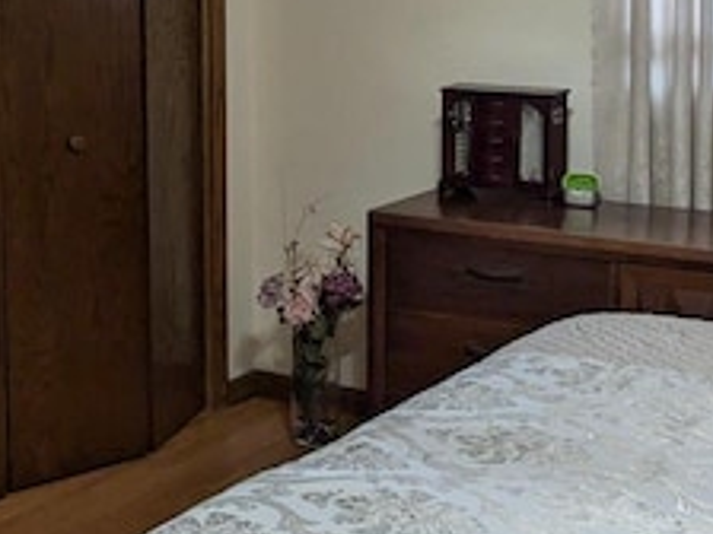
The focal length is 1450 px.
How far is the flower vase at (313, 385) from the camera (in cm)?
413.3
